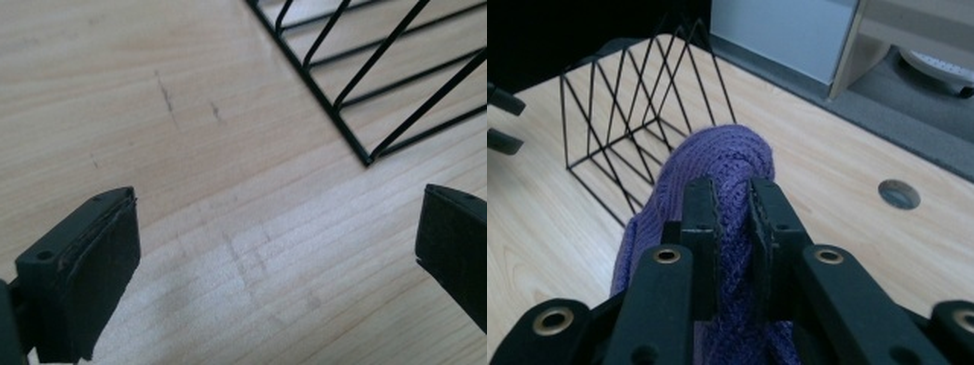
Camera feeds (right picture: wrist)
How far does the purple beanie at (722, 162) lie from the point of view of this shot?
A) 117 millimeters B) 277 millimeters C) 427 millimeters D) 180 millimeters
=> A)
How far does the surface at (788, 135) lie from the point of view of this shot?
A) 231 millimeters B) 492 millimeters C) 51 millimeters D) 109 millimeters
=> B)
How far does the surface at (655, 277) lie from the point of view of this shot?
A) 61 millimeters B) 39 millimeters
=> A)
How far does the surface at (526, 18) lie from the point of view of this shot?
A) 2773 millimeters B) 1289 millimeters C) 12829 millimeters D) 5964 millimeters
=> B)
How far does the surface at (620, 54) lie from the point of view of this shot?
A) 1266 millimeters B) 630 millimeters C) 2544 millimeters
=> B)
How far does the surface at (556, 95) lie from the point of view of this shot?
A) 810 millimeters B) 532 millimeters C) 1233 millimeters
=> B)
